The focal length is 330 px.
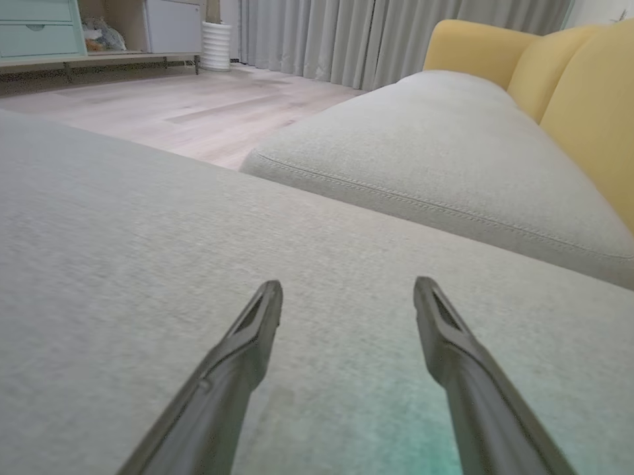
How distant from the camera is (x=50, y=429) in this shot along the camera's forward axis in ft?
0.293

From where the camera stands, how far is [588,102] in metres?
0.774

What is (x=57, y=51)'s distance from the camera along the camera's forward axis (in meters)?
1.871

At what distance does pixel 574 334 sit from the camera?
0.147 metres

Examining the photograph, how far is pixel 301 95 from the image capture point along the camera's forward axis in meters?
2.707

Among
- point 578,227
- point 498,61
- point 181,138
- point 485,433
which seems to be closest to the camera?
point 485,433

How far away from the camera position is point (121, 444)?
0.287ft

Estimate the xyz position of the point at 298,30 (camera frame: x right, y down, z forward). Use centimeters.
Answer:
(-18.2, -206.7, 343.3)

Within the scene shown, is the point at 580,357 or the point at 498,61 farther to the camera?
the point at 498,61

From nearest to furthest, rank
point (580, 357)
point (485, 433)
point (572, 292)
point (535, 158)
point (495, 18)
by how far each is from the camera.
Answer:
point (485, 433) → point (580, 357) → point (572, 292) → point (535, 158) → point (495, 18)

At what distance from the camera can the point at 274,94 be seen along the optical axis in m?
2.561

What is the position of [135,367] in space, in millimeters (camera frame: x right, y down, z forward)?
(-60, 43, 108)

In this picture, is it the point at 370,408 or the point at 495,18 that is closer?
the point at 370,408

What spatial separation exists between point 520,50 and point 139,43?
8.338 feet

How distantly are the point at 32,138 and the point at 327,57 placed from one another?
142.31 inches

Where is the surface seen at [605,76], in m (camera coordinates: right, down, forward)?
(0.680, -0.384, 0.725)

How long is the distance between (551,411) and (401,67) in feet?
11.885

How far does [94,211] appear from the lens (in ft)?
0.627

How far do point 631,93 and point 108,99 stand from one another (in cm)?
222.8

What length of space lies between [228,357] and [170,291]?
0.072 metres

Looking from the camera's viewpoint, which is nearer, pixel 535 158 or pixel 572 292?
pixel 572 292

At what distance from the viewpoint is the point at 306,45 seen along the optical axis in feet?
11.362

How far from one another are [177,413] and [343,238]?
14.6 centimetres
